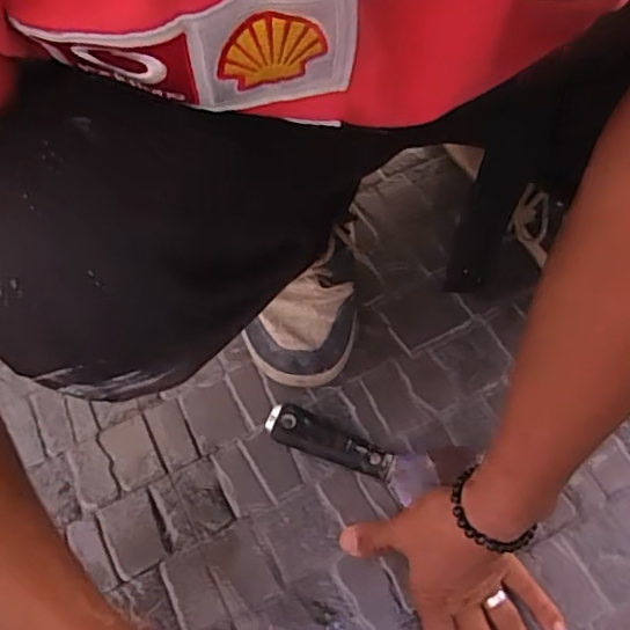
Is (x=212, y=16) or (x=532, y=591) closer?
(x=212, y=16)

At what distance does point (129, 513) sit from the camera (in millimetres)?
520

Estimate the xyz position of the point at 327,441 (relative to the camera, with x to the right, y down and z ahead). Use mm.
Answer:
(10, 100, 520)

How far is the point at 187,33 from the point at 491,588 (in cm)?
41.9

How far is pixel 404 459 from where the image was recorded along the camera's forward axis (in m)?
0.53

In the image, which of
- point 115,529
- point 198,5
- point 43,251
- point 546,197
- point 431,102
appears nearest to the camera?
point 198,5

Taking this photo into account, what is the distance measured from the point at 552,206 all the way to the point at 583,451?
0.28 metres

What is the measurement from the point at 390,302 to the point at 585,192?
0.32 metres

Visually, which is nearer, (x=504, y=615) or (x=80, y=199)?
(x=80, y=199)

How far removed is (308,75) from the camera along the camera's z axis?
0.808 feet

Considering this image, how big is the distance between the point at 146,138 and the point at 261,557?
36.5 centimetres

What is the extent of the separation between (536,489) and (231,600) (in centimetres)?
24.3

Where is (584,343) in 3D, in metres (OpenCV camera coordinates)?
(0.132, 0.014, 0.323)

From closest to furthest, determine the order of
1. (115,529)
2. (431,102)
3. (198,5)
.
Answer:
(198,5)
(431,102)
(115,529)

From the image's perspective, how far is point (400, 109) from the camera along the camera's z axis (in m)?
0.28

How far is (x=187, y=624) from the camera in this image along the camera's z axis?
1.563 ft

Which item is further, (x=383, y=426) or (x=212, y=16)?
(x=383, y=426)

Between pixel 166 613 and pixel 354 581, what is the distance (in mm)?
140

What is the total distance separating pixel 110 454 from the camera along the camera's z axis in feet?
1.79

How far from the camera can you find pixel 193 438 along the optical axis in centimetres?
54.2

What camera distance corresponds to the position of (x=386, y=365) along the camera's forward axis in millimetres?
580

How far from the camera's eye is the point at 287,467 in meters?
0.54

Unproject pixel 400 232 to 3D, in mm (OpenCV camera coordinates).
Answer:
(86, -83, 663)
